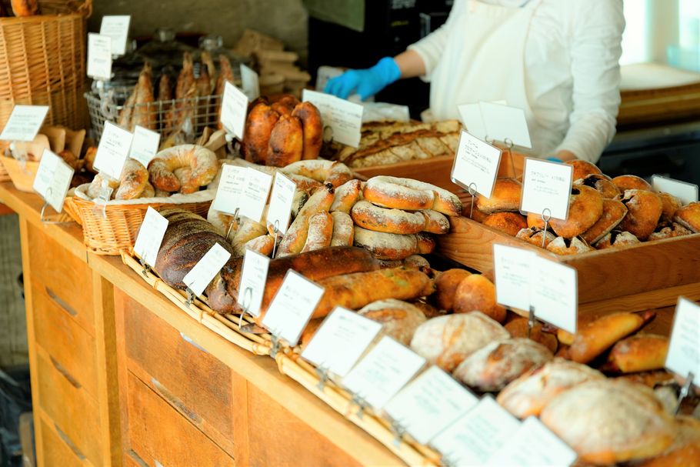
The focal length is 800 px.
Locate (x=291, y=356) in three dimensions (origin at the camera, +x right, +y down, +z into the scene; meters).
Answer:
(-0.11, 0.23, 1.50)

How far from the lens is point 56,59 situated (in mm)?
2920

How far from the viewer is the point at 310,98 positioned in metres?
2.73

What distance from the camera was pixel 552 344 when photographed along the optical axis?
1.42 m

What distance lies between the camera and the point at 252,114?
2.53 m

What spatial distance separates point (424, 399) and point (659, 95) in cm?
337

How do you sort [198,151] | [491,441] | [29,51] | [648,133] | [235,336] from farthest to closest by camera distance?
[648,133]
[29,51]
[198,151]
[235,336]
[491,441]

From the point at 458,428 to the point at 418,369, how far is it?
0.13m

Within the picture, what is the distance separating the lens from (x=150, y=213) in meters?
1.94

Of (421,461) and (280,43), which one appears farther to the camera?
(280,43)

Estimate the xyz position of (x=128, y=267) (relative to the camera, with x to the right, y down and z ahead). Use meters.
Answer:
(-0.58, 0.09, 2.10)

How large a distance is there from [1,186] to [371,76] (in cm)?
164

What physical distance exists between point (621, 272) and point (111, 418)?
4.86 ft

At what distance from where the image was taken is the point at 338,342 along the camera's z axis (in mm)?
1383

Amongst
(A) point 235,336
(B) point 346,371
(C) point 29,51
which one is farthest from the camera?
(C) point 29,51

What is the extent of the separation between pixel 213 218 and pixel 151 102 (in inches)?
33.5

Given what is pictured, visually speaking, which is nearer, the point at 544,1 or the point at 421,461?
the point at 421,461

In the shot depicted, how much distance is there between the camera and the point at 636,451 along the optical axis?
41.7 inches

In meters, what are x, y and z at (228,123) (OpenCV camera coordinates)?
(-0.39, -0.35, 2.59)

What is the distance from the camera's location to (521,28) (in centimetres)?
316

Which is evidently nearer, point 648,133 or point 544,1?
point 544,1

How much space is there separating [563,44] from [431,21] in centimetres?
111

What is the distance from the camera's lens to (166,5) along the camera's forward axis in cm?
402
